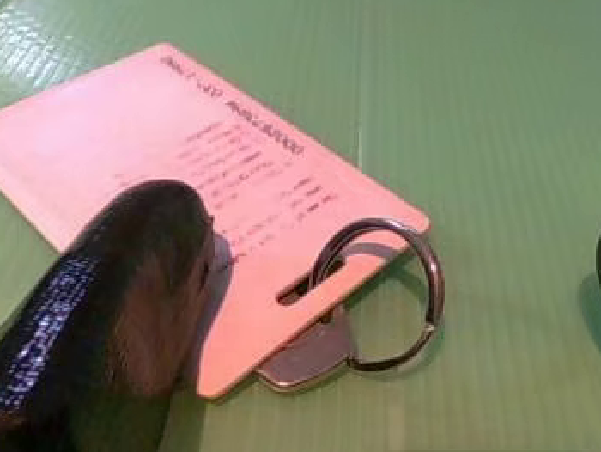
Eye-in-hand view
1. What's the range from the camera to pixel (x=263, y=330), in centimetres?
10.5 centimetres
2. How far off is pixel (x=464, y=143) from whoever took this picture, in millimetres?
150 millimetres
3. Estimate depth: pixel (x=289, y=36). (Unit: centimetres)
18.1 centimetres
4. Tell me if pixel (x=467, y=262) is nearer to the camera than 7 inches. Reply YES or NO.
YES
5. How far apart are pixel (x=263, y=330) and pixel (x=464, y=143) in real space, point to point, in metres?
0.070 metres
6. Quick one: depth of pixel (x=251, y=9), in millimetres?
191 millimetres
